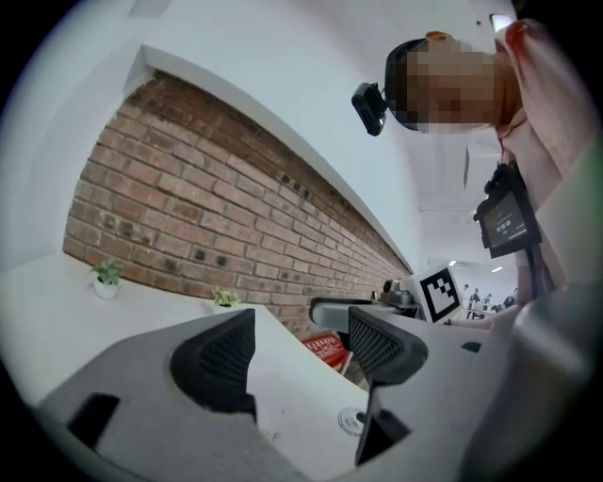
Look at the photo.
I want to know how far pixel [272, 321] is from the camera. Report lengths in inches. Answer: That's 18.2 in.
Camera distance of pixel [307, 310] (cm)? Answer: The camera is 76.8 cm from pixel [307, 310].
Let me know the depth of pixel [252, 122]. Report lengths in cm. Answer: Close to 47.5 cm.
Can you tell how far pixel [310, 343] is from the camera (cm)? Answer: The depth is 73.3 cm.
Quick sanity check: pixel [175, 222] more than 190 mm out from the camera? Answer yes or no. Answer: Yes
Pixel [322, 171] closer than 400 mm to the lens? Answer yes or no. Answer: No
